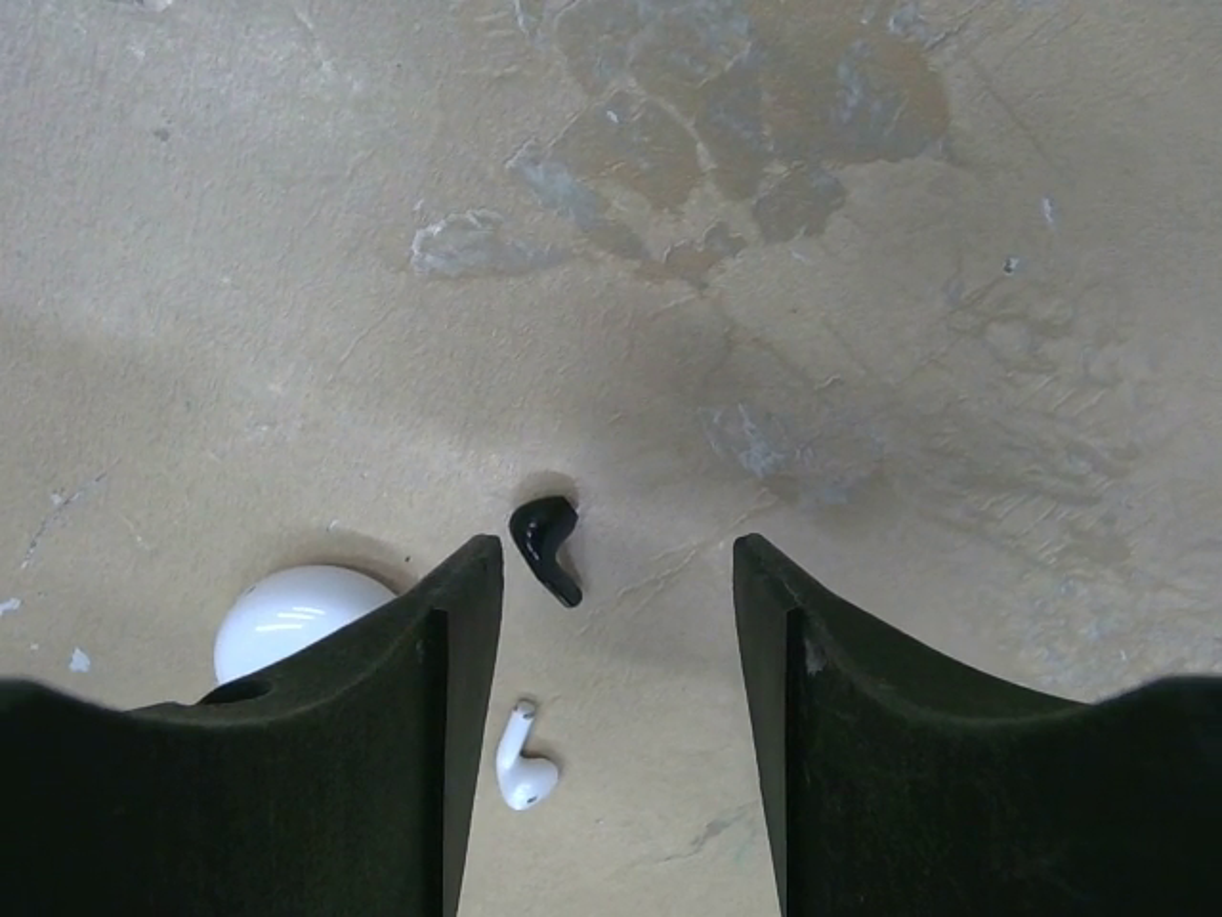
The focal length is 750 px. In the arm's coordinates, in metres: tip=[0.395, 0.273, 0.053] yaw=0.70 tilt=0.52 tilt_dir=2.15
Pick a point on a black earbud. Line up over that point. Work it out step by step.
Black earbud: pixel (541, 524)
Spot straight below the gripper: (608, 477)
Error right in the picture ≈ -0.016 m
Error up in the picture ≈ -0.007 m
Picture right, in the arm's axes = (cos(yaw), sin(yaw)) = (cos(0.70), sin(0.70)) = (0.765, 0.644)
Picture up, in the arm's axes = (-sin(yaw), cos(yaw)) = (-0.644, 0.765)
Move = error right * picture right + error up * picture up = -0.016 * (0.765, 0.644) + (-0.007) * (-0.644, 0.765) = (-0.008, -0.016) m
New position = tip + move = (0.395, 0.273) + (-0.008, -0.016) = (0.387, 0.257) m
Length of the move = sqrt((-0.008)^2 + (-0.016)^2) = 0.018 m
Already lined up (within 0.02 m)? 0.018 < 0.02, so yes
